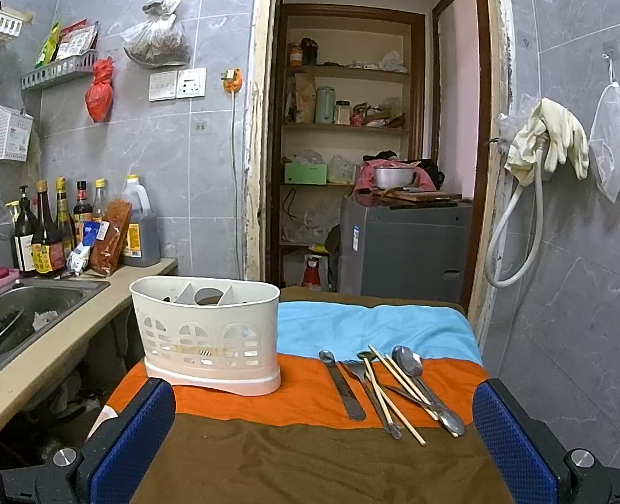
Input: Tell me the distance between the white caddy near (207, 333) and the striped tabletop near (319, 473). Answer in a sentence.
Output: As the crow flies, the white caddy near (207, 333) to the striped tabletop near (319, 473) is 19.5 centimetres.
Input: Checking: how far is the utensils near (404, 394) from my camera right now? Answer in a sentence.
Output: Along the camera's viewing axis, the utensils near (404, 394) is 41.2 centimetres out.
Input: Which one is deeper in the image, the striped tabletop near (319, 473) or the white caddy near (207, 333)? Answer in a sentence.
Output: In terms of distance to the camera, between the white caddy near (207, 333) and the striped tabletop near (319, 473) the larger belongs to the white caddy.
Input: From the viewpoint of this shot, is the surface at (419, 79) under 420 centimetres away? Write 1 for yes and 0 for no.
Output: 1
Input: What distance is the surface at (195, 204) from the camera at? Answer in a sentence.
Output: The camera sees the surface at (195, 204) at a depth of 95.2 centimetres.
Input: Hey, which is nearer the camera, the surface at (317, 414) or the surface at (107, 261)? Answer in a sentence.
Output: Looking at the surface at (317, 414) and the surface at (107, 261), what sits nearer the lens is the surface at (317, 414).
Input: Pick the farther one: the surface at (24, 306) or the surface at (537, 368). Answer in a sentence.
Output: Of the surface at (24, 306) and the surface at (537, 368), the one farther from the camera is the surface at (537, 368).
